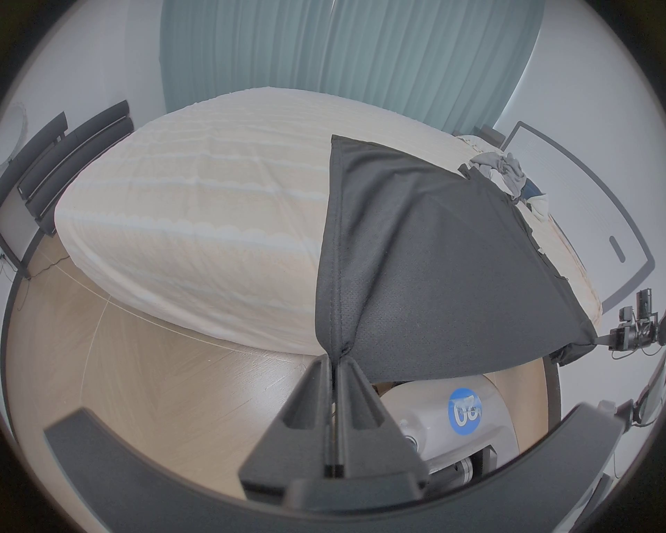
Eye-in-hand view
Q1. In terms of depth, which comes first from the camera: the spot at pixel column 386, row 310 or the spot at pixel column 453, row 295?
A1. The spot at pixel column 386, row 310, it seems.

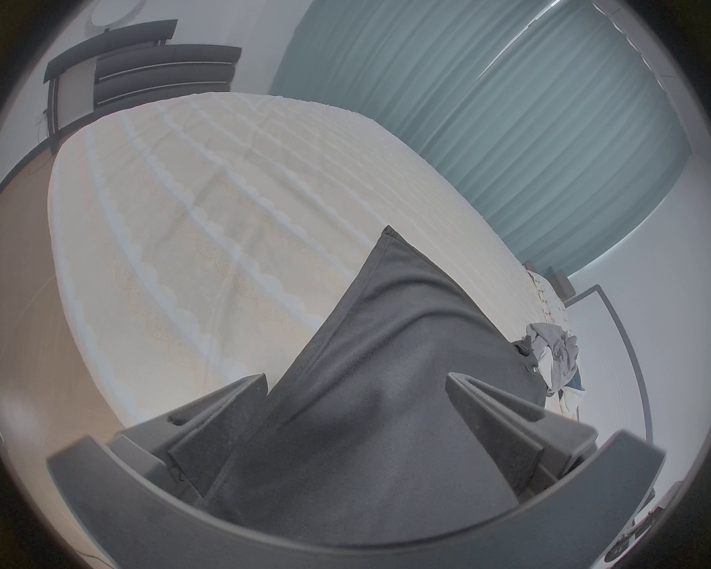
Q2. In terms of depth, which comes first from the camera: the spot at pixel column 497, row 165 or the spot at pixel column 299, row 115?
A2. The spot at pixel column 299, row 115, it seems.

